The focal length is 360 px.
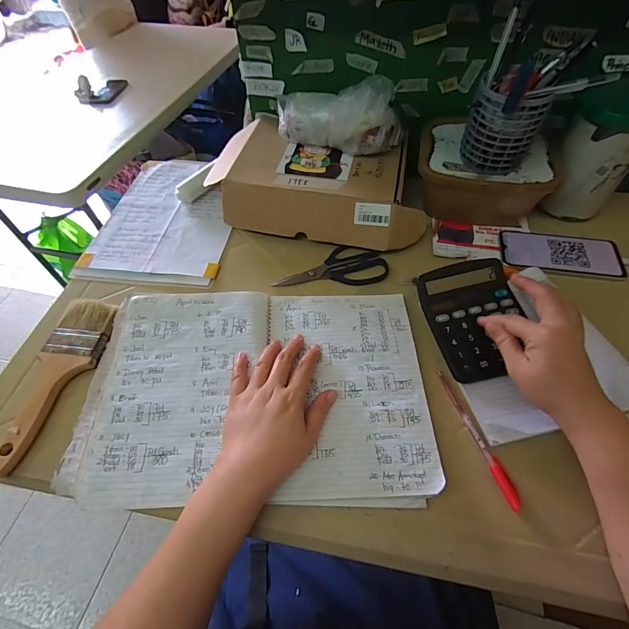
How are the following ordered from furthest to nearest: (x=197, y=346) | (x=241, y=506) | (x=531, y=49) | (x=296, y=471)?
(x=531, y=49) → (x=197, y=346) → (x=296, y=471) → (x=241, y=506)

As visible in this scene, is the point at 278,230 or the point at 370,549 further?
the point at 278,230

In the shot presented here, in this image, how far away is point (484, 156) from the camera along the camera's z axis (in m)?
0.488

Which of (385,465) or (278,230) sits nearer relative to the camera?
(385,465)

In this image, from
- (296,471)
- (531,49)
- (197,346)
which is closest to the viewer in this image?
(296,471)

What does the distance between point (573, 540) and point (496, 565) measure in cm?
7.4

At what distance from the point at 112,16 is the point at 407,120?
155.9 centimetres

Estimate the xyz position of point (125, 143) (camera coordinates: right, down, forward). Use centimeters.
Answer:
(-54.8, -49.7, 104.3)

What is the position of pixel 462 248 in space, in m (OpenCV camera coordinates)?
(0.222, -0.099, 0.542)

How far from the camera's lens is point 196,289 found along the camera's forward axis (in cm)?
51.1

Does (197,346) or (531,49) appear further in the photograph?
(531,49)

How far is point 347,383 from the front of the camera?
1.369ft

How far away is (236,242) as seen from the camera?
0.570 metres

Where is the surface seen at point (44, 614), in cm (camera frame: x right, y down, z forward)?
(-63.4, 70.3, 84.4)

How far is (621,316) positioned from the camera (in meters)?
0.472

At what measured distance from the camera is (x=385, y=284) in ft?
1.677

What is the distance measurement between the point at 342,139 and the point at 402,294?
260 mm

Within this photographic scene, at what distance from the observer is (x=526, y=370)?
363 mm

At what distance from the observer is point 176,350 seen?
0.438 m

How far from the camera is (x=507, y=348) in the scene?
1.272 feet

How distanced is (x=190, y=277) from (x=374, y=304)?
0.879 feet

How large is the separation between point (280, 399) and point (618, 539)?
314 mm

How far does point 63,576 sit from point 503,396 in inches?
43.81
